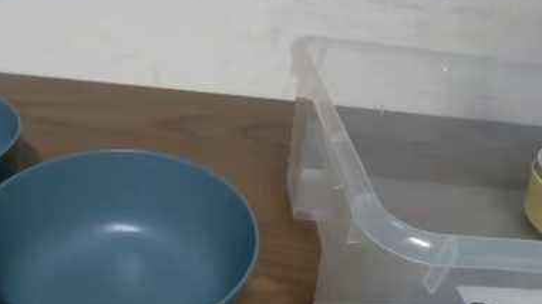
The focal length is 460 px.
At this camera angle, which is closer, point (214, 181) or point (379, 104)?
point (214, 181)

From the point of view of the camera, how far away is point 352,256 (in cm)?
22.8

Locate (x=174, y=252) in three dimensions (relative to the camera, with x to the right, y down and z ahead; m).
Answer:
(-0.072, 0.075, 0.335)

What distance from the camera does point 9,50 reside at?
55.8cm

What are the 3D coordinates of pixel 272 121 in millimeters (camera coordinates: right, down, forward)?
(0, -37, 567)

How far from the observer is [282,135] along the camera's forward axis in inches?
21.30

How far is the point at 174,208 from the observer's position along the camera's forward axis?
342 millimetres

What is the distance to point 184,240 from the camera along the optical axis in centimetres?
33.9

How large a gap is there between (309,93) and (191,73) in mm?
304

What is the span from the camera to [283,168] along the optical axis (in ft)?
1.57

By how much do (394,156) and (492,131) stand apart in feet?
0.31

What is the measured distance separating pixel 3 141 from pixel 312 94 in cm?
25.2

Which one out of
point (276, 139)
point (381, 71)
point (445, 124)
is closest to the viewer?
point (381, 71)

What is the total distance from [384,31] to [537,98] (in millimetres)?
200

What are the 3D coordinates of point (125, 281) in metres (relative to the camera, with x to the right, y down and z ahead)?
(-0.101, 0.090, 0.308)

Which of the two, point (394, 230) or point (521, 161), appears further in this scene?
point (521, 161)

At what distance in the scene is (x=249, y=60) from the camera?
0.59 metres

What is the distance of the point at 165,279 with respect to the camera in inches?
12.44

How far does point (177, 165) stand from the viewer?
0.34 m

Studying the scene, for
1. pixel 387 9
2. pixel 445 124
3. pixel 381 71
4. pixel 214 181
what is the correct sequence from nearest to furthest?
pixel 214 181, pixel 381 71, pixel 445 124, pixel 387 9

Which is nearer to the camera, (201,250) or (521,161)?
(201,250)

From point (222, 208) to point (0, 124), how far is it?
0.20 metres

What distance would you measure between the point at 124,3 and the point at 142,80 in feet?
0.32
